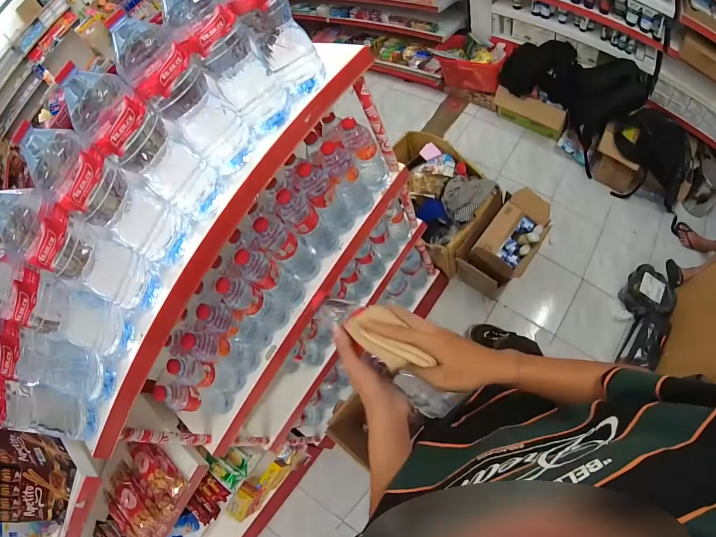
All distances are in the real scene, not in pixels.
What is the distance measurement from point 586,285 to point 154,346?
5.400 feet

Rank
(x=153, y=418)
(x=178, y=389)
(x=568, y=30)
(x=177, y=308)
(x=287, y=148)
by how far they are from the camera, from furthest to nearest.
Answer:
(x=568, y=30), (x=153, y=418), (x=178, y=389), (x=287, y=148), (x=177, y=308)

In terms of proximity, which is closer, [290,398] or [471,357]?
[471,357]

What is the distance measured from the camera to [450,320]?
60.58 inches

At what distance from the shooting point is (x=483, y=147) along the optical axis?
1809mm

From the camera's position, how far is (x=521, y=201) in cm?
131.4

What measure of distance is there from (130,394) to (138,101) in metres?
0.450

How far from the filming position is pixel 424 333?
1.391 feet

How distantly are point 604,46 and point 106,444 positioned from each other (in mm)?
2309

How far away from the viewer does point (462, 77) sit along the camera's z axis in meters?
1.825

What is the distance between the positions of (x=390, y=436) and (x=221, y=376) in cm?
53.5

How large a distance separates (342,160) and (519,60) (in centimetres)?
141.5

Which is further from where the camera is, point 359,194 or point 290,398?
point 290,398

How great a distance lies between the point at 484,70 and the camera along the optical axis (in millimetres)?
1640

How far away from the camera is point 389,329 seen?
432 mm

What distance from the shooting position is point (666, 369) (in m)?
0.952

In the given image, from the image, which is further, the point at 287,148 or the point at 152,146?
the point at 287,148

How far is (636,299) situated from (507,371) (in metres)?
1.320

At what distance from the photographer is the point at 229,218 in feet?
1.776

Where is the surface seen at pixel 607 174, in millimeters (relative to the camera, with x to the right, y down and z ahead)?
(1283, -494, 1494)

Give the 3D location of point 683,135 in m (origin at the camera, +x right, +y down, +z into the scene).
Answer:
(1.570, -0.662, 1.122)

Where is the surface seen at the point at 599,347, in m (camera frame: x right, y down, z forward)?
(1.045, 0.347, 1.288)

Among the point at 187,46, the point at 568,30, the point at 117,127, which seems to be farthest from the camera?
the point at 568,30
